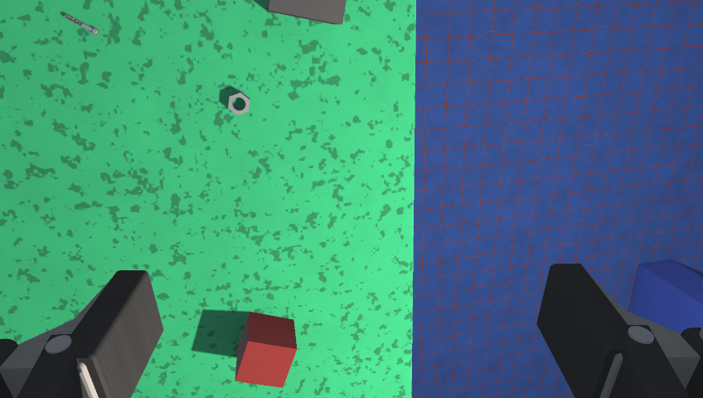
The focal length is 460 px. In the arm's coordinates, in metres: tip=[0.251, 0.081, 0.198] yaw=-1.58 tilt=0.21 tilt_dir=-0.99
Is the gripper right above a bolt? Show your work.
Bolt: at (82, 25)
Spot straight below the gripper: (289, 109)
Gap right in the image ≈ -0.146 m
Gap up in the image ≈ 0.067 m
Image right, in the arm's axes = (cos(yaw), sin(yaw)) = (cos(-1.58), sin(-1.58)) = (-0.009, -1.000)
Image up, in the arm's axes = (-sin(yaw), cos(yaw)) = (1.000, -0.009)
Move = gap right · image right + gap up · image up = -0.146 · (-0.009, -1.000) + 0.067 · (1.000, -0.009) = (0.068, 0.145) m
Target = tip + move = (0.251, 0.081) + (0.068, 0.145) = (0.319, 0.226) m
Length of the move = √(0.068² + 0.145²) = 0.160 m
Lined up (within 0.02 m)? 0.160 ≥ 0.02, so no
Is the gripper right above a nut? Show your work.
Nut: at (234, 108)
Spot straight below the gripper: (289, 109)
Gap right in the image ≈ -0.044 m
Gap up in the image ≈ 0.004 m
Image right, in the arm's axes = (cos(yaw), sin(yaw)) = (cos(-1.58), sin(-1.58)) = (-0.009, -1.000)
Image up, in the arm's axes = (-sin(yaw), cos(yaw)) = (1.000, -0.009)
Move = gap right · image right + gap up · image up = -0.044 · (-0.009, -1.000) + 0.004 · (1.000, -0.009) = (0.004, 0.044) m
Target = tip + move = (0.251, 0.081) + (0.004, 0.044) = (0.255, 0.125) m
Length of the move = √(0.004² + 0.044²) = 0.044 m
Lined up (within 0.02 m)? 0.044 ≥ 0.02, so no
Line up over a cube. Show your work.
Cube: at (265, 350)
Spot straight below the gripper: (289, 109)
Gap right in the image ≈ -0.035 m
Gap up in the image ≈ -0.207 m
Image right, in the arm's axes = (cos(yaw), sin(yaw)) = (cos(-1.58), sin(-1.58)) = (-0.009, -1.000)
Image up, in the arm's axes = (-sin(yaw), cos(yaw)) = (1.000, -0.009)
Move = gap right · image right + gap up · image up = -0.035 · (-0.009, -1.000) + (-0.207) · (1.000, -0.009) = (-0.207, 0.037) m
Target = tip + move = (0.251, 0.081) + (-0.207, 0.037) = (0.044, 0.118) m
Length of the move = √((-0.207)² + 0.037²) = 0.210 m
Already lined up (within 0.02 m)? 0.210 ≥ 0.02, so no
